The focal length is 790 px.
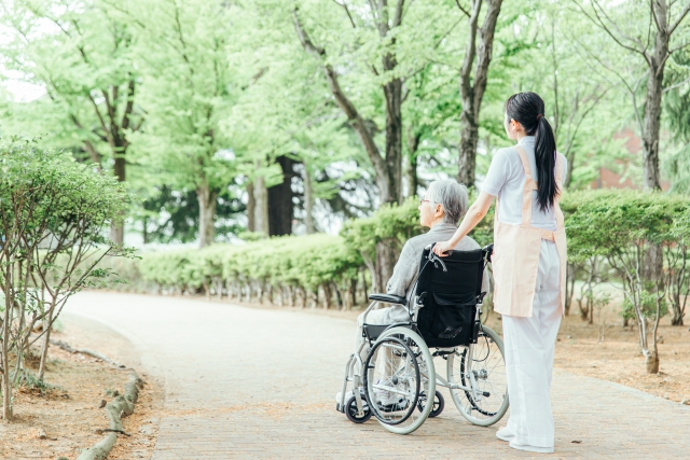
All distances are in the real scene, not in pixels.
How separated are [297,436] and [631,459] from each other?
1876mm

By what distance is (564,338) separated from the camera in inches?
423

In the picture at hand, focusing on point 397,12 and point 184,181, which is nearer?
point 397,12

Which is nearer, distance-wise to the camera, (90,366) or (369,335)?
(369,335)

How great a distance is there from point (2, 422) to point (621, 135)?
103 feet

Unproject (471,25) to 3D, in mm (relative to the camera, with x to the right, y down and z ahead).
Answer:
(1848, -2989, 11508)

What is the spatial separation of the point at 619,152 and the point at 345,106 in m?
13.2

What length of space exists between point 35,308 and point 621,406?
432 centimetres

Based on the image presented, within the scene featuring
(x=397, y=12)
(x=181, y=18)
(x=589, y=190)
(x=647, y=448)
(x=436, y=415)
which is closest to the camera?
(x=647, y=448)

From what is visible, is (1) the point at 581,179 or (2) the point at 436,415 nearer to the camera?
(2) the point at 436,415

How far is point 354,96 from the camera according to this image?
17.8 m

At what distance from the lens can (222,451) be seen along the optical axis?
4316 millimetres

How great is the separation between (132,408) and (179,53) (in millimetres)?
19289

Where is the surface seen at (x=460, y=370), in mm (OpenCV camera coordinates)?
(751, 909, 5113)

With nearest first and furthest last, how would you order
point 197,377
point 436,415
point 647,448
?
point 647,448
point 436,415
point 197,377

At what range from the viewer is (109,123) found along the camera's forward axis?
27641 millimetres

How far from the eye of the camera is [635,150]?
1474 inches

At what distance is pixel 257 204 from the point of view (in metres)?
24.2

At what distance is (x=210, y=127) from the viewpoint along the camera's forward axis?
78.0 feet

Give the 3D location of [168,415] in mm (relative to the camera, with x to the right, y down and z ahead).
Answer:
(-1225, 1289, 5480)

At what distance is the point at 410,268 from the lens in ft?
15.8

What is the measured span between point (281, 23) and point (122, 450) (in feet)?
39.2

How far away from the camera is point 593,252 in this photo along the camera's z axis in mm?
8180
